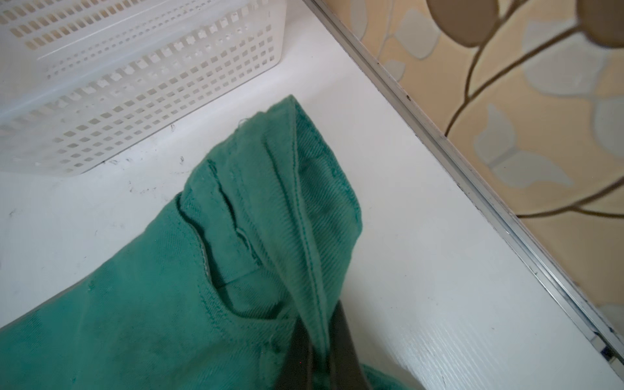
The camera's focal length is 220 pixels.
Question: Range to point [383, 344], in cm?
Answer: ~18.5 centimeters.

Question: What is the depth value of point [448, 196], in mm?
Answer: ~226 millimeters.

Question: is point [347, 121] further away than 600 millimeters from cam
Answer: No.

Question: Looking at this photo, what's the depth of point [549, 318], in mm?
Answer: ~189 millimeters.

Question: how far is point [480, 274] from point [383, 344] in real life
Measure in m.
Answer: ~0.109 meters.

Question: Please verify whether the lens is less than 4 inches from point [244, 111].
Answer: No.

